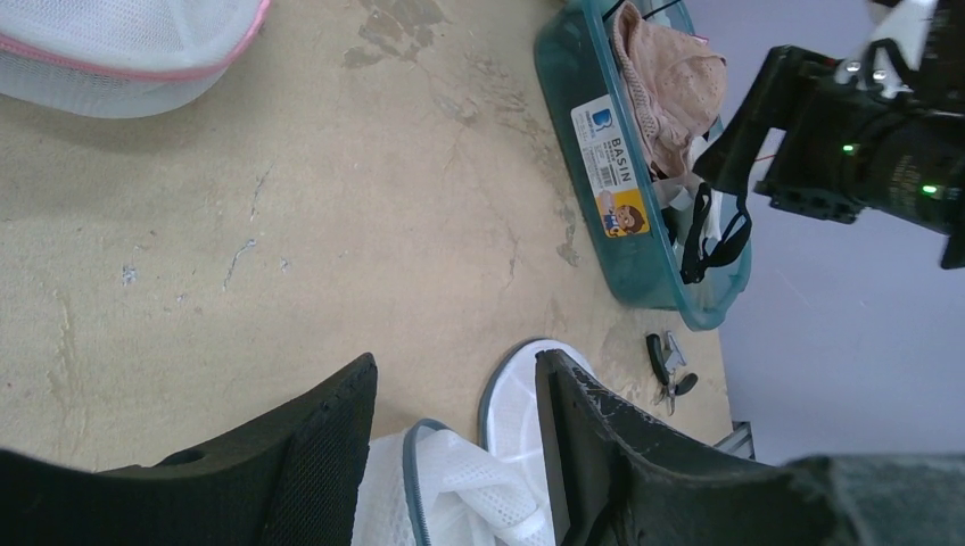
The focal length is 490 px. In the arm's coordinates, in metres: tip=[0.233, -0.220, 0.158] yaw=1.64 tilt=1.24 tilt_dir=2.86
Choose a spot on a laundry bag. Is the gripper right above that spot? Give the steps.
Laundry bag: pixel (101, 57)
Where the gripper would land: (266, 377)
Gap right in the picture ≈ -0.095 m
Gap up in the picture ≈ 0.089 m
Picture right, in the arm's axes = (cos(yaw), sin(yaw)) = (cos(1.64), sin(1.64)) = (-0.069, 0.998)
Picture up, in the arm's axes = (-sin(yaw), cos(yaw)) = (-0.998, -0.069)
Move = gap right × picture right + gap up × picture up = -0.095 × (-0.069, 0.998) + 0.089 × (-0.998, -0.069) = (-0.082, -0.101) m
New position = tip + move = (0.233, -0.220) + (-0.082, -0.101) = (0.151, -0.321) m
Length of the move = √((-0.082)² + (-0.101)²) = 0.130 m
Lined up (within 0.02 m)? 0.130 ≥ 0.02, so no
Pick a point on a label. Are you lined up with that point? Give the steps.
Label: pixel (604, 150)
Where the gripper would land: (266, 377)
Gap right in the picture ≈ 0.249 m
Gap up in the picture ≈ 0.206 m
Picture right, in the arm's axes = (cos(yaw), sin(yaw)) = (cos(1.64), sin(1.64)) = (-0.069, 0.998)
Picture up, in the arm's axes = (-sin(yaw), cos(yaw)) = (-0.998, -0.069)
Move = gap right × picture right + gap up × picture up = 0.249 × (-0.069, 0.998) + 0.206 × (-0.998, -0.069) = (-0.223, 0.234) m
New position = tip + move = (0.233, -0.220) + (-0.223, 0.234) = (0.010, 0.014) m
Length of the move = √((-0.223)² + 0.234²) = 0.323 m
Lined up (within 0.02 m)? 0.323 ≥ 0.02, so no
